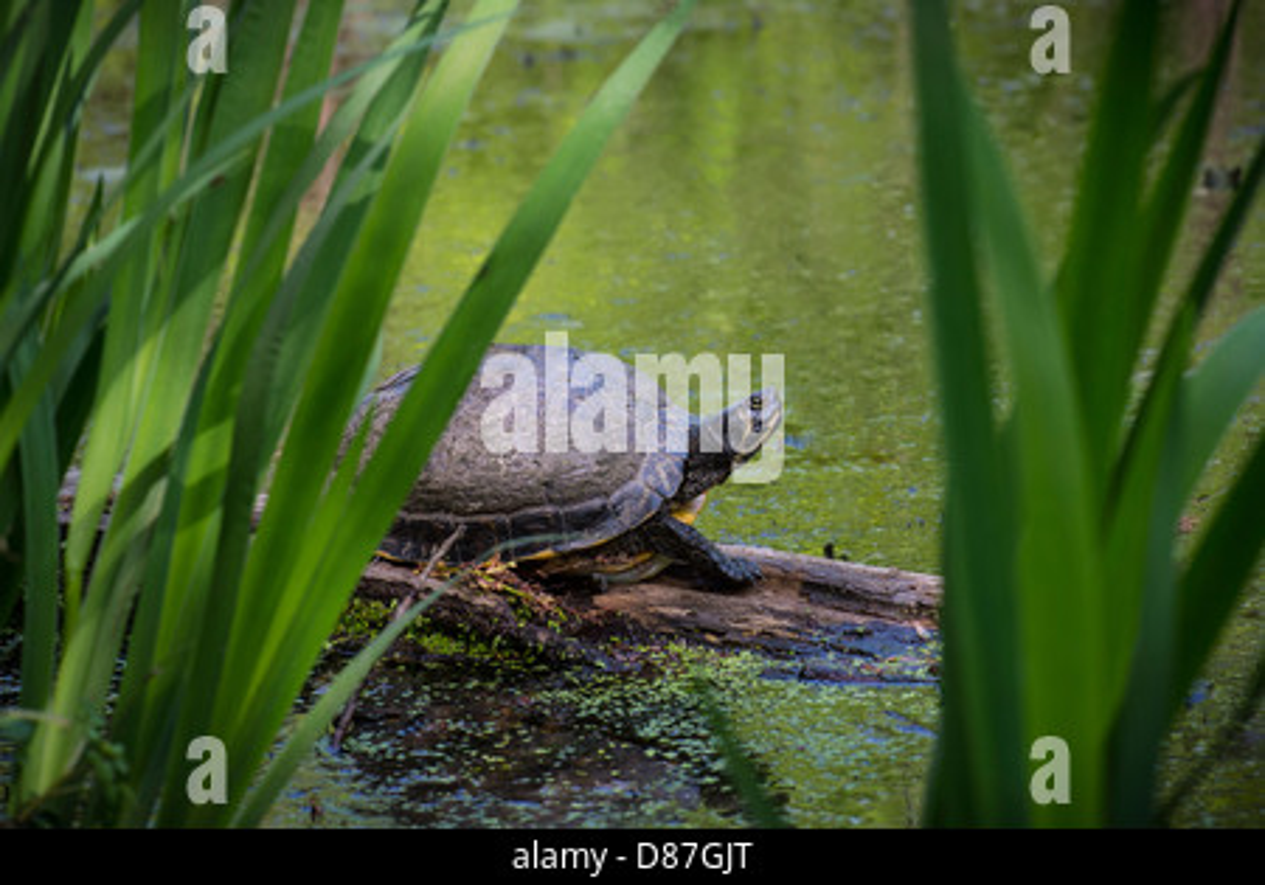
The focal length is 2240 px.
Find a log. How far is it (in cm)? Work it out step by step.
Position in the image: (678, 602)
Endpoints: (63, 509), (931, 619)
Size in the image = sqrt((931 - 63)^2 + (619 - 509)^2) = 875 px
Actual size: about 62.0 cm
Distance from the camera = focal length * actual size / size in the image = 2240 * 62.0 / 875 = 158.7 cm
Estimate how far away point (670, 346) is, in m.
2.32
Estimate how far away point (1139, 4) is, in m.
0.93
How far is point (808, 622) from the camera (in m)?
1.57
